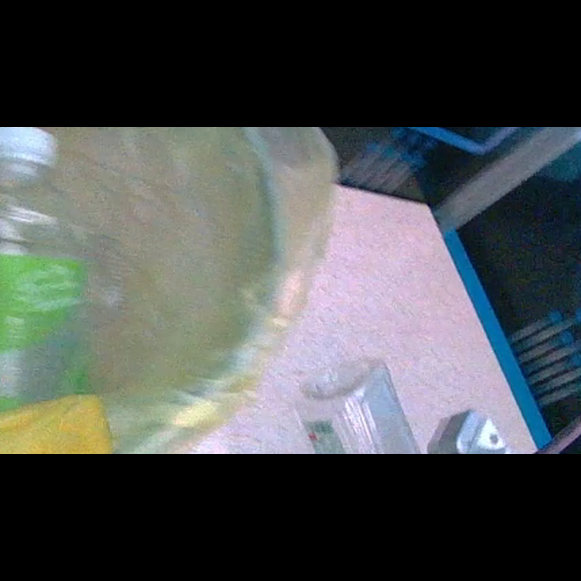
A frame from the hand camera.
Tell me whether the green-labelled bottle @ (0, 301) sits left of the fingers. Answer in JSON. {"result": true}
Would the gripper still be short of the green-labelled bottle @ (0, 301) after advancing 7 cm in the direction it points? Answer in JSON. {"result": true}
